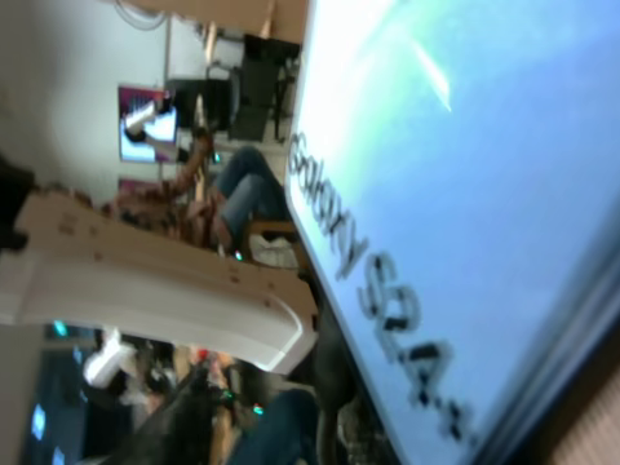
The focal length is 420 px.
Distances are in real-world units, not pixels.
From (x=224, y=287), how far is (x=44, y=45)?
4.045m

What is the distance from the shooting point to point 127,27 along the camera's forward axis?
3.441 meters

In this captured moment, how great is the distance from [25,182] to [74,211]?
0.030 metres

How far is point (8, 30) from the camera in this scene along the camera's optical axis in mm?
3233

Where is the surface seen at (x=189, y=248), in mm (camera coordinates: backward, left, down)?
(-275, 80, 11)

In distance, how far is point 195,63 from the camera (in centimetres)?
371.1

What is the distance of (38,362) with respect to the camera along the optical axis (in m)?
3.583

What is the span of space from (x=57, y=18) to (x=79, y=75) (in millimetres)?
445

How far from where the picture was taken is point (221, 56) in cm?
338.7

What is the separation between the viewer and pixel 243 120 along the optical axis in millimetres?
3098

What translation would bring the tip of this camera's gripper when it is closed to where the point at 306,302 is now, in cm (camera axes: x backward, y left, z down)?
(-20.7, -0.1, 1.6)

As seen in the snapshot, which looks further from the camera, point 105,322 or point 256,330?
point 256,330

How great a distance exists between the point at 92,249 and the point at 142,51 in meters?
3.901

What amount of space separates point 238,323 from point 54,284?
0.109 meters

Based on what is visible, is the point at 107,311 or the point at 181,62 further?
the point at 181,62

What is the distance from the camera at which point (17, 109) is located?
3442 millimetres

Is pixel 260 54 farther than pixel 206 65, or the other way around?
pixel 206 65

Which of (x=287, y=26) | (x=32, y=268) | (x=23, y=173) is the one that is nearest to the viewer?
(x=32, y=268)

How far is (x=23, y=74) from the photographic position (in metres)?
3.362

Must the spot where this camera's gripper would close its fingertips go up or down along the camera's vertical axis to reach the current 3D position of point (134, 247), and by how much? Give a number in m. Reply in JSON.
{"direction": "up", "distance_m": 0.026}

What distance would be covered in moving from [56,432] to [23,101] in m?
2.791

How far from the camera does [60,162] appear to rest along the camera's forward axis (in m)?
3.666

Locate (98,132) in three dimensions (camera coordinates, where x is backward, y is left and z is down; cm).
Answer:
(-364.9, 188.1, -89.1)

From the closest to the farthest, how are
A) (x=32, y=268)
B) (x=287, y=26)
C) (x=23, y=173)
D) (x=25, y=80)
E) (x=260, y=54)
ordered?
(x=32, y=268), (x=23, y=173), (x=287, y=26), (x=260, y=54), (x=25, y=80)

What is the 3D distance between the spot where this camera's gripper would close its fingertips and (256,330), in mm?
189

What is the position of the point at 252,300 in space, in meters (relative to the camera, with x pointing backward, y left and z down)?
(-0.274, 0.038, 0.045)
